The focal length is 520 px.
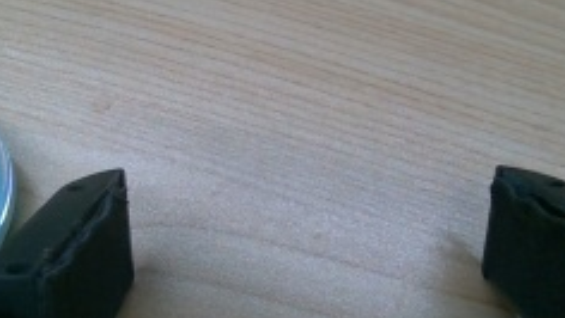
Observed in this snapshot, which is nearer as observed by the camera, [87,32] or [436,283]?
[436,283]

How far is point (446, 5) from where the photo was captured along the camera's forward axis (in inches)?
5.74

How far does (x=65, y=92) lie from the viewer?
0.127m

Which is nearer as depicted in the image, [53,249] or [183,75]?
[53,249]

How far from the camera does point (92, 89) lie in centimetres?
12.8

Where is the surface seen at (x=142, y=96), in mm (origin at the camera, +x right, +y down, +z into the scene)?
(-35, -15, 127)

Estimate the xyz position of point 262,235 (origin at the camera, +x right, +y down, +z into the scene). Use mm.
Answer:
(-4, 16, 111)

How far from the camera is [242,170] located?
0.118 m

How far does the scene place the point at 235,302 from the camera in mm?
104

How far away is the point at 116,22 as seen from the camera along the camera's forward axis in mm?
139

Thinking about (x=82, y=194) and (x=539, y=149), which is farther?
(x=539, y=149)

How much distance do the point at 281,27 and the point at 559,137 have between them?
0.242 ft

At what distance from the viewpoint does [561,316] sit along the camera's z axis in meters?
0.073

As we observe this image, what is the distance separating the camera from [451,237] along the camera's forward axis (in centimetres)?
11.2

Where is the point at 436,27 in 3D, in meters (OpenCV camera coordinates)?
(0.041, -0.035, 0.142)

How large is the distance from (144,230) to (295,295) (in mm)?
35

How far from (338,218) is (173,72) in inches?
2.19

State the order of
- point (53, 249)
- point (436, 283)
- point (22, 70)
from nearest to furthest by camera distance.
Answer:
1. point (53, 249)
2. point (436, 283)
3. point (22, 70)

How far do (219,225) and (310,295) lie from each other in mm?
24

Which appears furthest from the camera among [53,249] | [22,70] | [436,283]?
[22,70]

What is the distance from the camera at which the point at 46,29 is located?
13.7 centimetres

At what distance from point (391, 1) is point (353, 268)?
0.257ft
